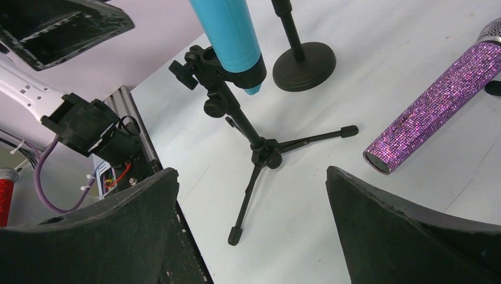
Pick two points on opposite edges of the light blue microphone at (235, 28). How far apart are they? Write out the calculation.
Real span ≈ 3.0 cm
Edge pixels: (208, 39), (252, 22)
Apparent span = √((252 − 208)² + (39 − 22)²) = 47 px
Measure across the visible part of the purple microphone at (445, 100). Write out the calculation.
Real span ≈ 3.9 cm
Edge pixels: (430, 85), (456, 111)
Apparent span = √((456 − 430)² + (111 − 85)²) = 37 px
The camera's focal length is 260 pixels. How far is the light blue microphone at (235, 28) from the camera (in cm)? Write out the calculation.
Depth = focal length × real span ÷ apparent span = 260 × 3.0 ÷ 47 = 16.6 cm
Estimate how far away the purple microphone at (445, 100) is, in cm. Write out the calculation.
Depth = focal length × real span ÷ apparent span = 260 × 3.9 ÷ 37 = 27.4 cm
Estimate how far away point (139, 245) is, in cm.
9.8
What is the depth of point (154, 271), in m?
0.11
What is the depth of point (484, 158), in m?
0.26
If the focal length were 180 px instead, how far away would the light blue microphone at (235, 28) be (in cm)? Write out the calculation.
Depth = focal length × real span ÷ apparent span = 180 × 3.0 ÷ 47 = 11.5 cm
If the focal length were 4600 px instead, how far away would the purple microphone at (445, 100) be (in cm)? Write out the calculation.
Depth = focal length × real span ÷ apparent span = 4600 × 3.9 ÷ 37 = 484.9 cm
